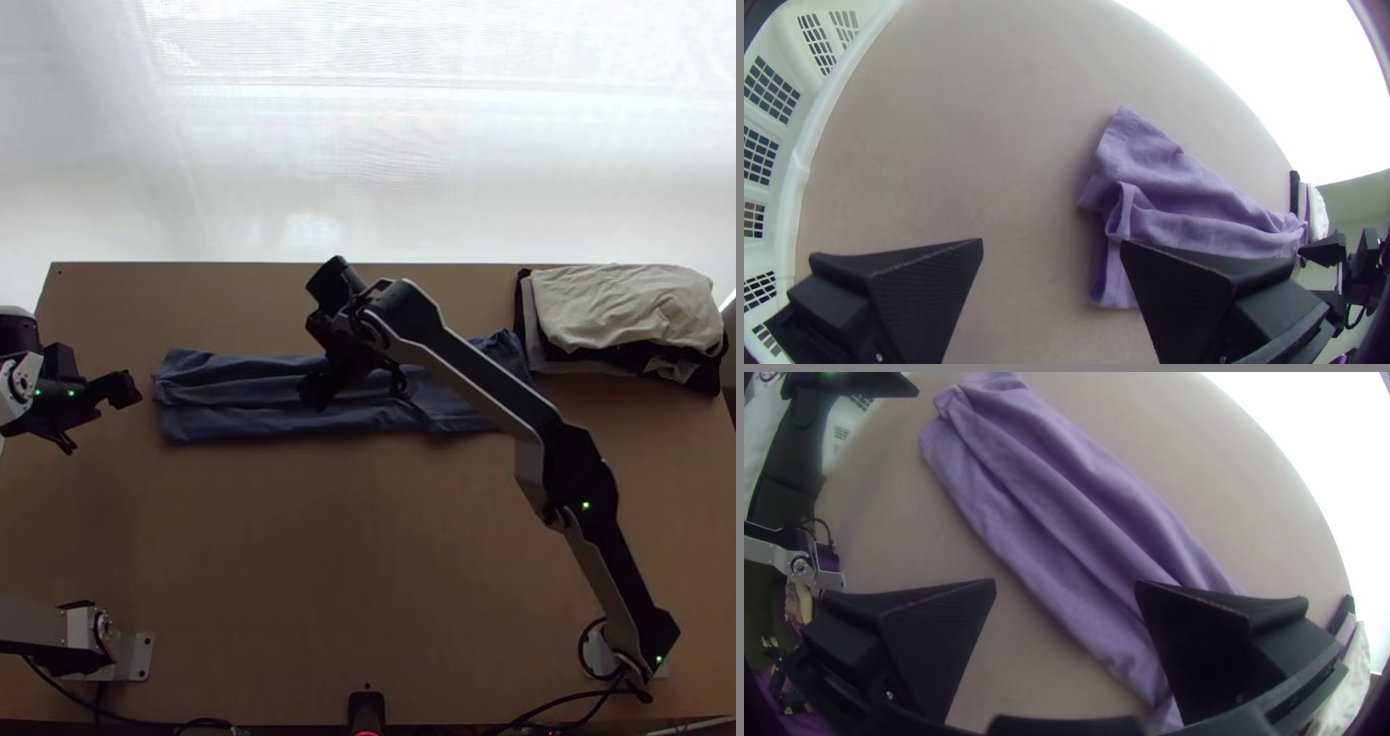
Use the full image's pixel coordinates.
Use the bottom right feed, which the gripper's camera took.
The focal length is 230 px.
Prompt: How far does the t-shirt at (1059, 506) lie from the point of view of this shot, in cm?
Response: Maybe 20.8 cm.

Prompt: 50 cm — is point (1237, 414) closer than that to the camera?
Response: Yes.

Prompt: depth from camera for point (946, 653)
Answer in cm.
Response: Approximately 6.1 cm.

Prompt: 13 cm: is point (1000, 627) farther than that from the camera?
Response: Yes.

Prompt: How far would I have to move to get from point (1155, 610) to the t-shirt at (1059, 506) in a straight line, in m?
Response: About 0.139 m.

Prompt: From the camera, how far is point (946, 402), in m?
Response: Close to 0.244 m.

